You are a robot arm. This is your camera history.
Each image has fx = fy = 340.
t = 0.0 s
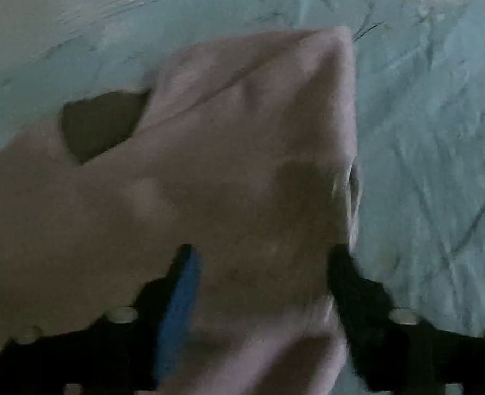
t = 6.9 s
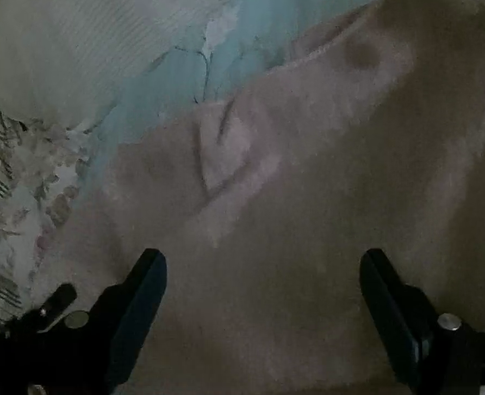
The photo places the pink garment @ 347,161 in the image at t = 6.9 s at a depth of 0.179 m.
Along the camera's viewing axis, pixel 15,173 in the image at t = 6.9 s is 0.743 m out.
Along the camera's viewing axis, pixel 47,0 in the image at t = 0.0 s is 0.371 m out.
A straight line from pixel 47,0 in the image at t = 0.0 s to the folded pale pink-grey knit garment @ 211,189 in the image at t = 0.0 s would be 0.427 m long.
